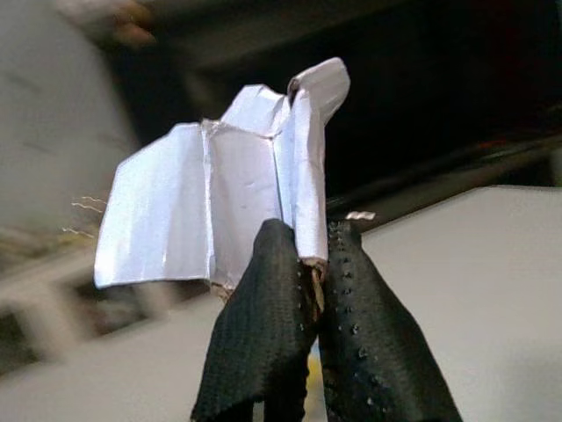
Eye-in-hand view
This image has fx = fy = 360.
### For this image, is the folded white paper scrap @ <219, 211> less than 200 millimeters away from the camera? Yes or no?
yes

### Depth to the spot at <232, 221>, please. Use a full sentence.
The camera sees the spot at <232, 221> at a depth of 117 millimeters.

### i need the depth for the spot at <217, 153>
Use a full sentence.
The scene depth at the spot at <217, 153> is 131 millimeters.

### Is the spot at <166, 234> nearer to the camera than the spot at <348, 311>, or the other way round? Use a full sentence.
Weighing the spot at <348, 311> against the spot at <166, 234> for camera distance, the nearer is the spot at <348, 311>.

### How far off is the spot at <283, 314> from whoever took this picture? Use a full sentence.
The range from the camera to the spot at <283, 314> is 60 millimeters.

